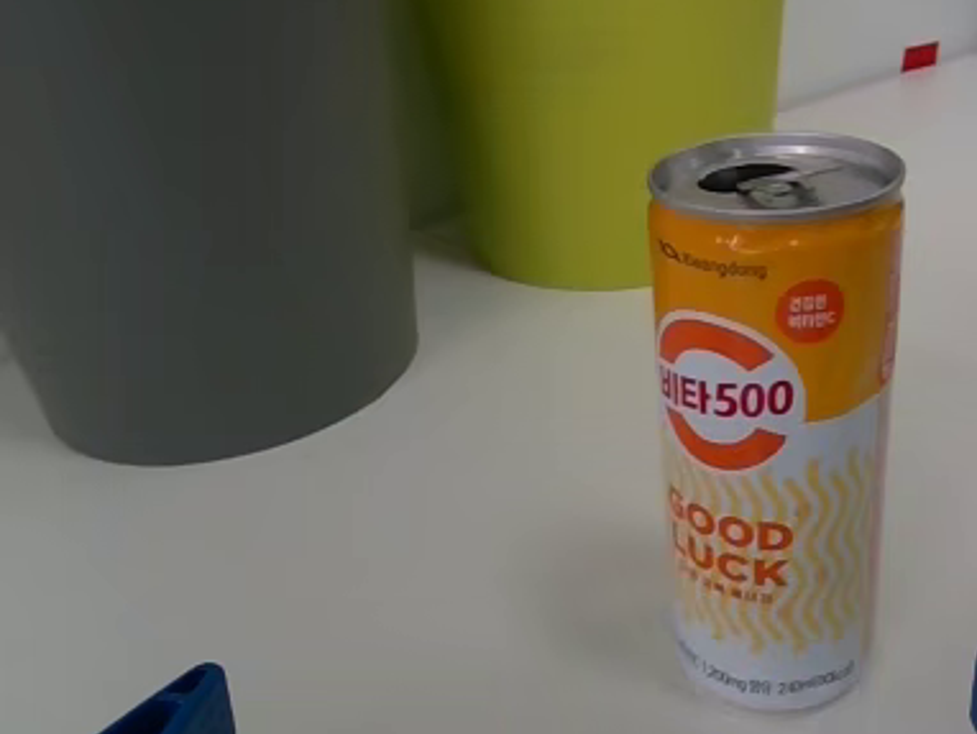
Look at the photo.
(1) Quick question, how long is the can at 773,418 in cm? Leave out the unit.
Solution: 13.7
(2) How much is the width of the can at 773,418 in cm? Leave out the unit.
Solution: 4.8
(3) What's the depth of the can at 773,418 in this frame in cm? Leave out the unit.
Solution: 20.6
